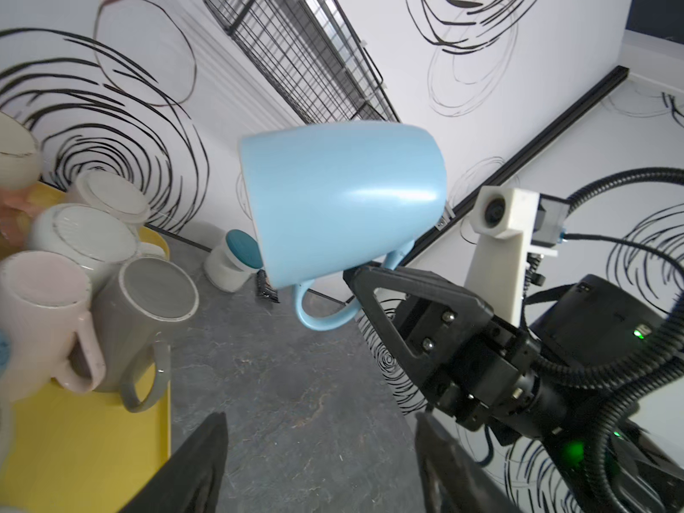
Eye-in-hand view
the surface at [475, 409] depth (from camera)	172 mm
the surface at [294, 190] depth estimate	132 mm
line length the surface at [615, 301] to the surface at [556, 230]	64 mm
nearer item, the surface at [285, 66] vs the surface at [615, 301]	the surface at [615, 301]
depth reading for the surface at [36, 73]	328 mm
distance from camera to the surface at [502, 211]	198 mm
